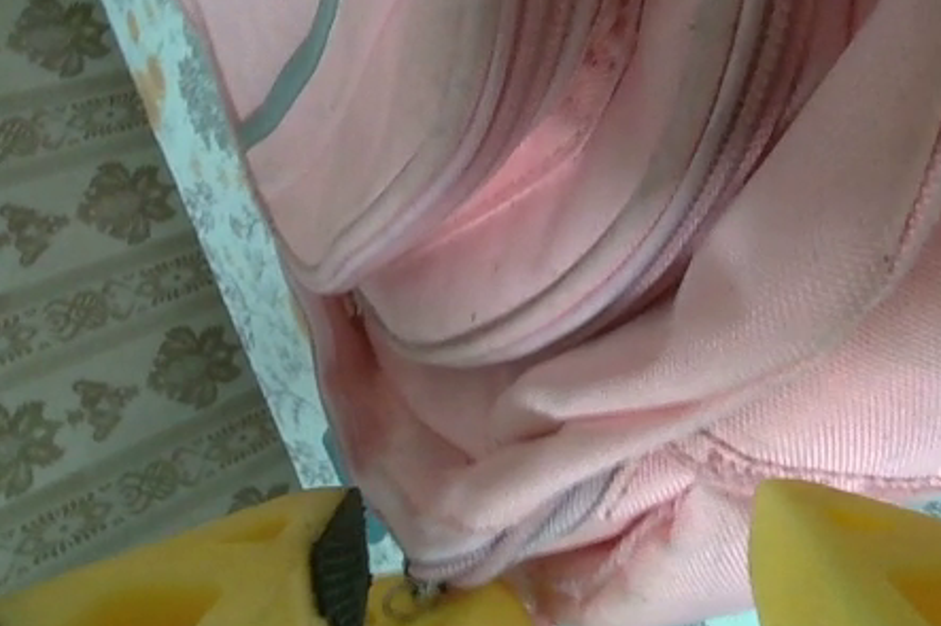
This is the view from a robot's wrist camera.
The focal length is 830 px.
Along the approach axis only, how far from the fingertips to the pink fabric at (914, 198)? Use centimetres. Roughly is fine. Digits only.
3
In tool terms, how much left/right and up/down until the tool tip points at the pink fabric? Use centimetres. Roughly is fine. Digits only. Use signs: + is right and up.
[5, 2]
